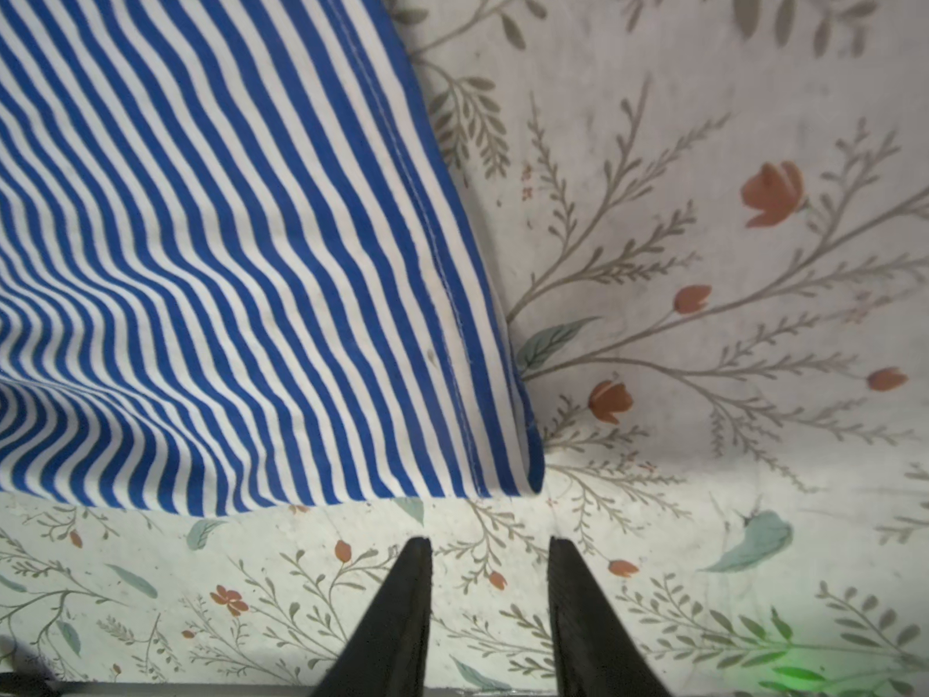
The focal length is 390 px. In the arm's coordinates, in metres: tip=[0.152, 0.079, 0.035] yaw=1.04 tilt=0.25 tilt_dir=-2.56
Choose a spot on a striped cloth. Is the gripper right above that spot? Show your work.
Striped cloth: at (220, 332)
Where the gripper would land: (508, 499)
Gap right in the image ≈ -0.094 m
Gap up in the image ≈ 0.040 m
Image right, in the arm's axes = (cos(yaw), sin(yaw)) = (cos(1.04), sin(1.04)) = (0.506, 0.862)
Image up, in the arm's axes = (-sin(yaw), cos(yaw)) = (-0.862, 0.506)
Move = gap right × image right + gap up × image up = -0.094 × (0.506, 0.862) + 0.040 × (-0.862, 0.506) = (-0.082, -0.061) m
Goal = tip + move = (0.152, 0.079) + (-0.082, -0.061) = (0.070, 0.018) m
Distance to move = √((-0.082)² + (-0.061)²) = 0.102 m
Lined up (within 0.02 m)? 0.102 ≥ 0.02, so no
